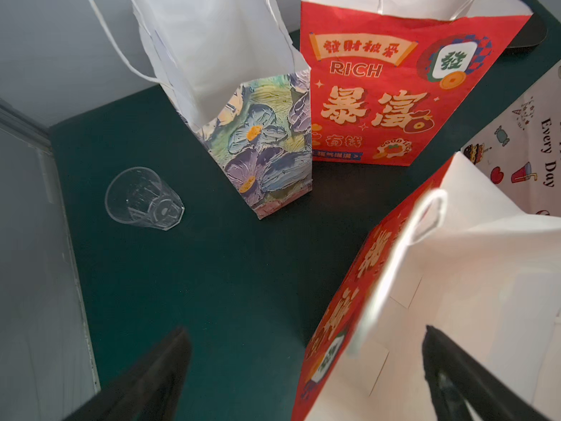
Query: Hand frame: the floral bag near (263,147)'s up/down offset from the tool axis?
(a) 21 mm down
(b) 21 mm up
Result: b
Query: distance from camera to the floral bag?
(a) 144 mm
(b) 41 mm
(c) 77 mm
(d) 269 mm
Result: d
Query: Does reaching the floral bag mean moving the hand left or right?
(a) right
(b) left
Result: b
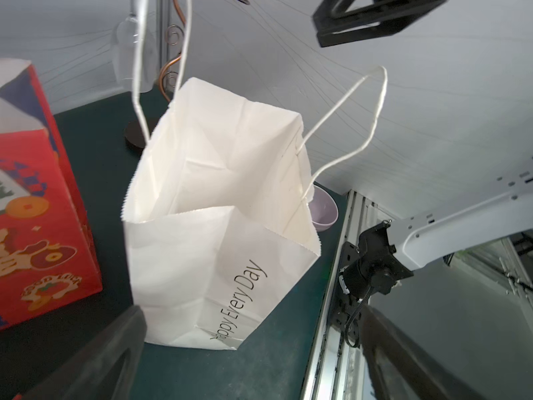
Query: distance from camera to the glossy red bag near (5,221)?
(a) 189 mm
(b) 89 mm
Result: a
Query: Does reaching the glossy red bag mean moving the hand left or right?
(a) left
(b) right
Result: a
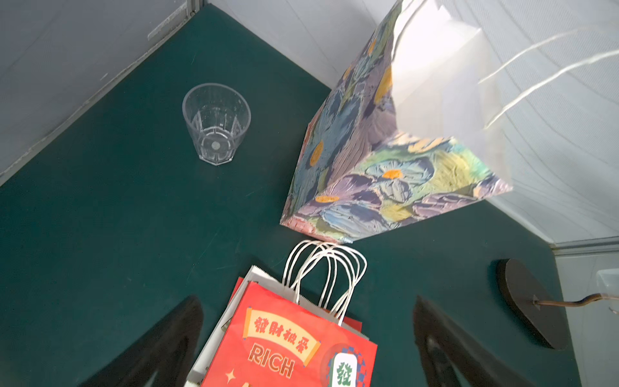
Query: distance from camera to the floral bag near (361,173)?
(a) 103 mm
(b) 184 mm
(c) 329 mm
Result: b
Query: Does reaching the floral bag near (361,173) mean moving the hand left or right?
(a) left
(b) right
Result: b
